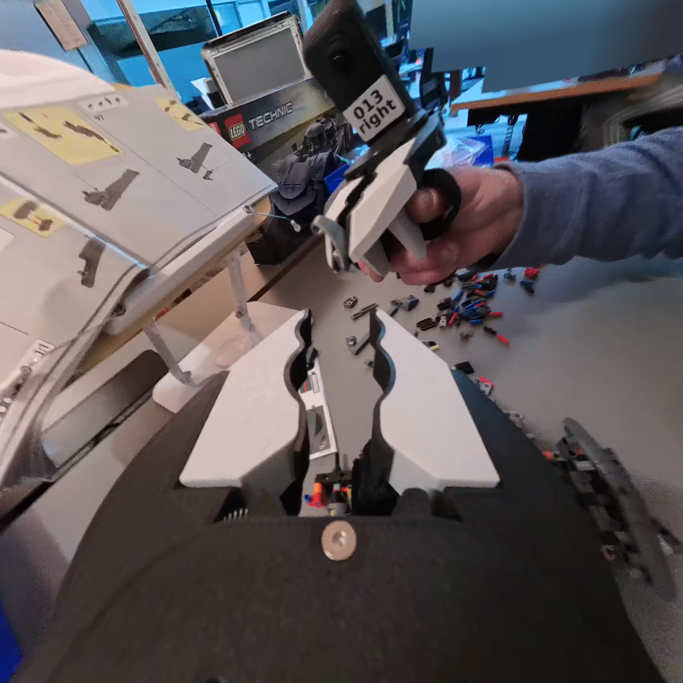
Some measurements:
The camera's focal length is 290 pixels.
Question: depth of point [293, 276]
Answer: 57cm

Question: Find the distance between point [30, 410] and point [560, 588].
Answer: 31cm

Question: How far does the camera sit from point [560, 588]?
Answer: 5cm

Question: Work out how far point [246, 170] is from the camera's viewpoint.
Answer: 40cm

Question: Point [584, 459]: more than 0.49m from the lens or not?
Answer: no

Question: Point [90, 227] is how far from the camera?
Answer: 26cm

